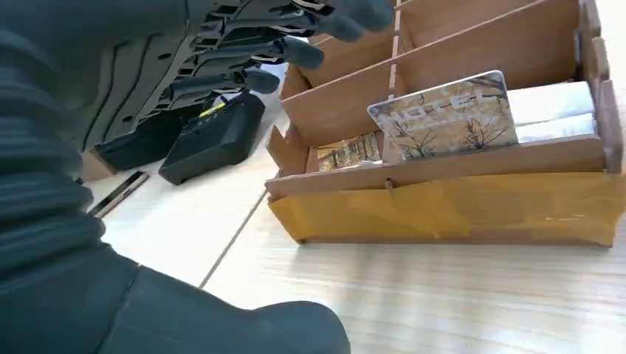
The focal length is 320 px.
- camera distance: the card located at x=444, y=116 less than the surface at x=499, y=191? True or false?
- True.
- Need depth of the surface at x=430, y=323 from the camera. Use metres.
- 0.165 m.
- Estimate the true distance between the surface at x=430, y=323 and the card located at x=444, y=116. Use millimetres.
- 106 mm.
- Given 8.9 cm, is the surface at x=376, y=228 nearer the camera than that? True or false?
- False.
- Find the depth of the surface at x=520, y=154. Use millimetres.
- 144 mm.
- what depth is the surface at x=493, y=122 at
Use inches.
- 5.3 in.
